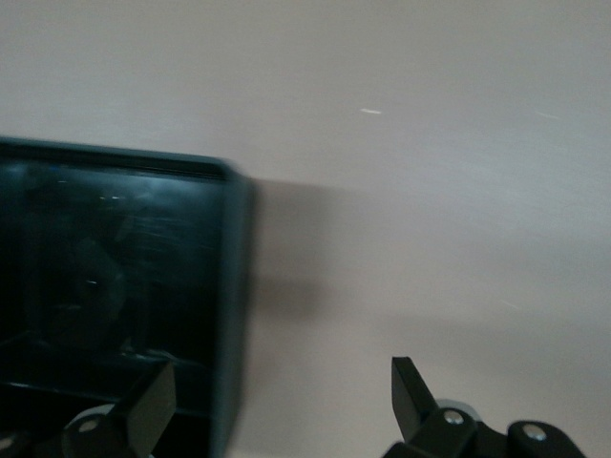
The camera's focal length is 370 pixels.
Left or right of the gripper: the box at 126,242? Left.
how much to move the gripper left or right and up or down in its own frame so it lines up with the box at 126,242 Left by 149 mm, up by 30 mm.
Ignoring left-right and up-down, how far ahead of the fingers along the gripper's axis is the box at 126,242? About 169 mm.
